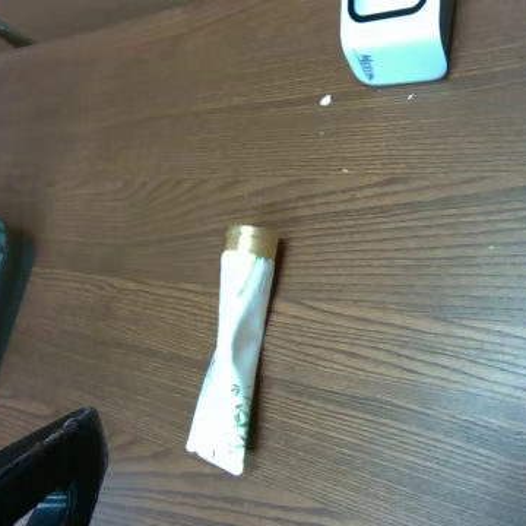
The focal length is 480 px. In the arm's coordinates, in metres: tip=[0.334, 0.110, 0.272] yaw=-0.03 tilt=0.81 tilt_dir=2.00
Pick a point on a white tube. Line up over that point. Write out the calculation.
White tube: at (216, 439)
Going straight down, the gripper lands at: (498, 407)
Offset right in the picture ≈ -0.230 m
Offset up in the picture ≈ -0.029 m
Picture right, in the arm's axes = (cos(yaw), sin(yaw)) = (cos(-0.03), sin(-0.03)) = (1.000, -0.030)
Picture up, in the arm's axes = (-sin(yaw), cos(yaw)) = (0.030, 1.000)
Move = offset right · picture right + offset up · picture up = -0.230 · (1.000, -0.030) + (-0.029) · (0.030, 1.000) = (-0.231, -0.022) m
Target = tip + move = (0.334, 0.110) + (-0.231, -0.022) = (0.103, 0.088) m
Length of the move = √((-0.231)² + (-0.022)²) = 0.232 m
Already lined up (within 0.02 m)? 0.232 ≥ 0.02, so no
